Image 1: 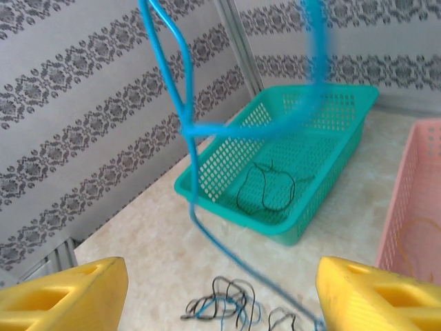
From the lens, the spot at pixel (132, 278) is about 537 mm away.
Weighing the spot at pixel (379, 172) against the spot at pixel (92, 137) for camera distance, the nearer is the spot at pixel (379, 172).
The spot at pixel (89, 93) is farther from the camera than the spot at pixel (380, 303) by 587 mm.
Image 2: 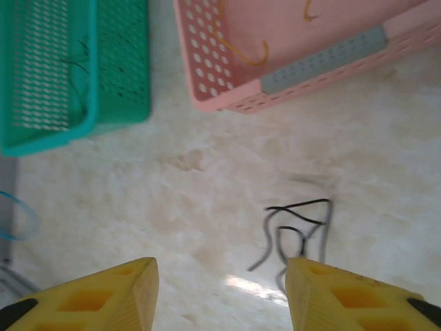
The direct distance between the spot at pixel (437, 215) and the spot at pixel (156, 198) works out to 299 mm.
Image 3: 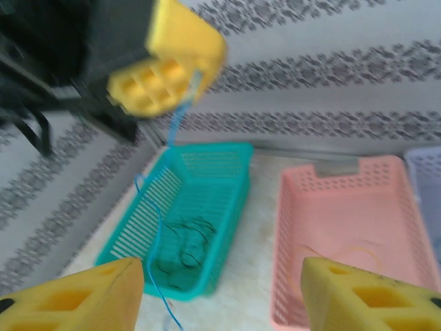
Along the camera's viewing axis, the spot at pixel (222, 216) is 627 mm out.
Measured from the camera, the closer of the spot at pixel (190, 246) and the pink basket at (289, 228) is the pink basket at (289, 228).
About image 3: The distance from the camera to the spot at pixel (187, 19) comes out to 131 mm.
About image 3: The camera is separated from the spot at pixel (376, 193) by 518 mm.
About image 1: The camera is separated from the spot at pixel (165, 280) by 499 mm.
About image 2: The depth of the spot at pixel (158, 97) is 370 mm.
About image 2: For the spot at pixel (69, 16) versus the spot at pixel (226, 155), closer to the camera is the spot at pixel (226, 155).
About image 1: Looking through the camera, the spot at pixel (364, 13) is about 521 mm away.
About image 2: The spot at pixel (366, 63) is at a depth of 210 mm.
